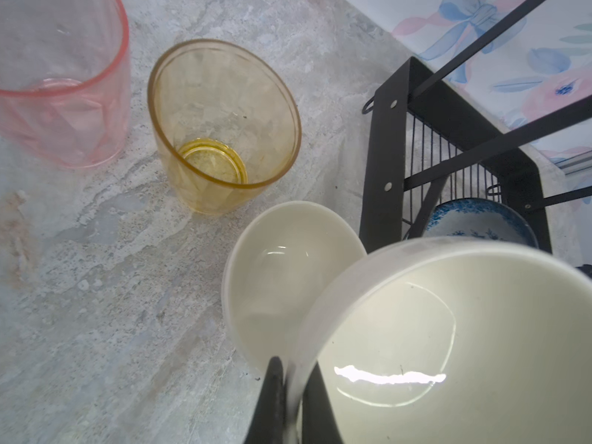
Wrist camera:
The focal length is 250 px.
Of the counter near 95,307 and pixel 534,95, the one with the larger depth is pixel 534,95.
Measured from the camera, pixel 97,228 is 170 millimeters away.
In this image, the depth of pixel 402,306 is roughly 117 millimeters.
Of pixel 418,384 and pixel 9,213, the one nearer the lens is pixel 418,384.
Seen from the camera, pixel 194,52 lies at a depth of 138 millimeters.
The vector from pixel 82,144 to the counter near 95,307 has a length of 97 millimeters.
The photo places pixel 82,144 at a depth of 139 millimeters.
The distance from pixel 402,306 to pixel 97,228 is 198 millimeters.
